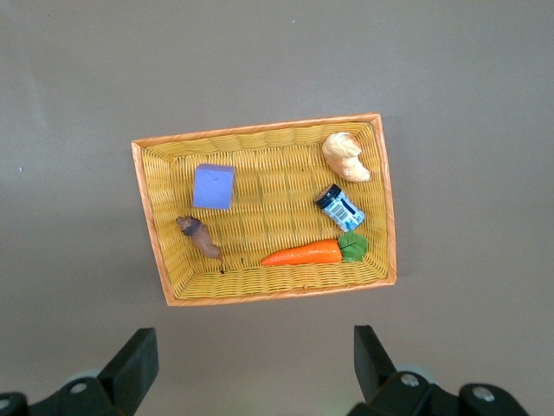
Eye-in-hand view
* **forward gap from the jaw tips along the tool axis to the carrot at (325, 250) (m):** 0.412
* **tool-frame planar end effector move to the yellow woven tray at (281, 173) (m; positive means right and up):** [0.020, 0.072]
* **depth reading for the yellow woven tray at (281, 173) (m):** 0.591
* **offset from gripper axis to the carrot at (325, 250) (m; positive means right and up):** [0.096, -0.060]
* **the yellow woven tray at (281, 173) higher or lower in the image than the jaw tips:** higher
